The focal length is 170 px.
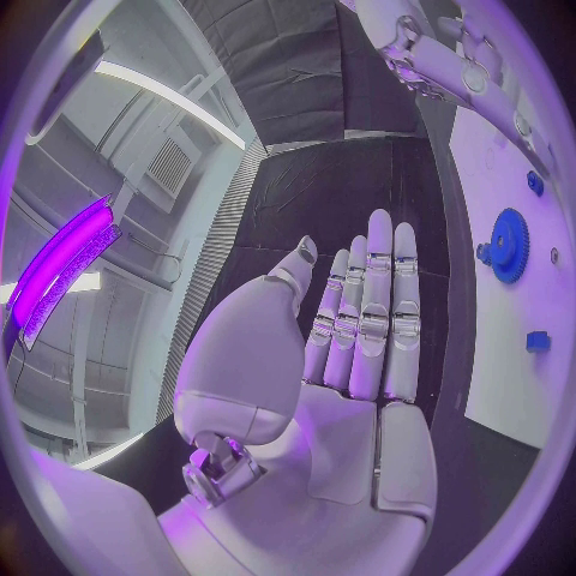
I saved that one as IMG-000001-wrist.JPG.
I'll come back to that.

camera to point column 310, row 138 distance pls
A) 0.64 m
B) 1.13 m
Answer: B) 1.13 m
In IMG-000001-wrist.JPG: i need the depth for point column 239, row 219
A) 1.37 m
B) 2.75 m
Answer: A) 1.37 m
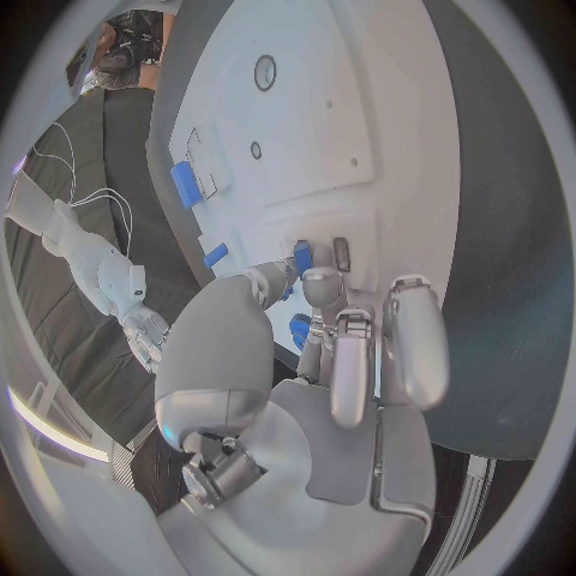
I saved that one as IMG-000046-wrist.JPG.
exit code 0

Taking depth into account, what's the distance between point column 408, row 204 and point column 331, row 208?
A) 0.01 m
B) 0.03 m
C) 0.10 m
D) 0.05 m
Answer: D) 0.05 m
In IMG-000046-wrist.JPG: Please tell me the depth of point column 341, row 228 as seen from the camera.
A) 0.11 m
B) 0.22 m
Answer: A) 0.11 m
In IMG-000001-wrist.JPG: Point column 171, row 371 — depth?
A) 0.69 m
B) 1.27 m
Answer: B) 1.27 m
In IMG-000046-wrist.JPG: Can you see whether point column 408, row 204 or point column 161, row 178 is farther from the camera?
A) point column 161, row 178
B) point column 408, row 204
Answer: A) point column 161, row 178
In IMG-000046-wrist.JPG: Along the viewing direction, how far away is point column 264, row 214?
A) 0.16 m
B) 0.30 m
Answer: A) 0.16 m
